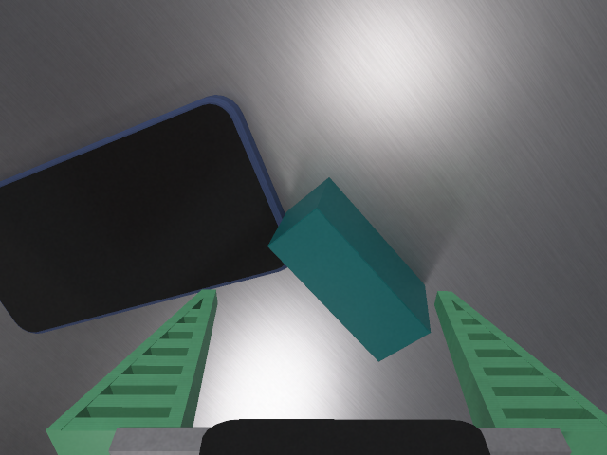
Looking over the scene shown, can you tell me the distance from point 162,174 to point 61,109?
48mm

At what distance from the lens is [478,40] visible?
0.445 feet

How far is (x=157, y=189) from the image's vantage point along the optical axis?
0.547 ft

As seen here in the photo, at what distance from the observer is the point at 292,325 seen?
0.630 ft

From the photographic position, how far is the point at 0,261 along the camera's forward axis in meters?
0.195

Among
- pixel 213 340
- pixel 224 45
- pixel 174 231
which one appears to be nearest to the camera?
pixel 224 45

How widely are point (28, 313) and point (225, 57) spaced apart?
14.8cm

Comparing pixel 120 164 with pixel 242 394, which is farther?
pixel 242 394

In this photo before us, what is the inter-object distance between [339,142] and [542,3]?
0.072 m

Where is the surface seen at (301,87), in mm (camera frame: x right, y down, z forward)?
(-1, -47, 151)

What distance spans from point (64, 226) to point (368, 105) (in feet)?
0.422

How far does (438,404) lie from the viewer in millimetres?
196

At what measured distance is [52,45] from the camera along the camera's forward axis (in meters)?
0.160

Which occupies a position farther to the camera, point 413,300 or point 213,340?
point 213,340

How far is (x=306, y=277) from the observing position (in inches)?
5.73

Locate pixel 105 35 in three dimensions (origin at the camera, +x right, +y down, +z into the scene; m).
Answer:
(-0.068, -0.066, 0.155)

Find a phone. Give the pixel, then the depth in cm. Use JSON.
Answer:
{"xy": [137, 219], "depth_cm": 17.4}

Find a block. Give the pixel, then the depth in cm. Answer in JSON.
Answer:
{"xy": [353, 271], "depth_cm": 14.2}

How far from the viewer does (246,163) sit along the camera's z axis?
0.513 feet
